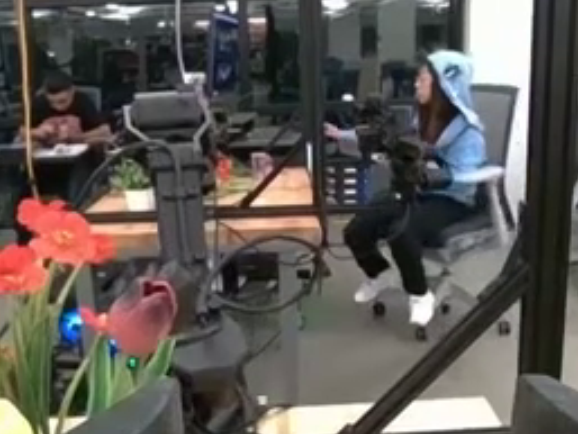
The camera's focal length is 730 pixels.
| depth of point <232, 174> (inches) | 90.6 |
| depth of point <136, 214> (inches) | 84.5 |
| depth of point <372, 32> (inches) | 189.5 |
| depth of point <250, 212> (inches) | 83.9 |
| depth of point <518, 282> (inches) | 28.6 |
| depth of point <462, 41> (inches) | 182.9 |
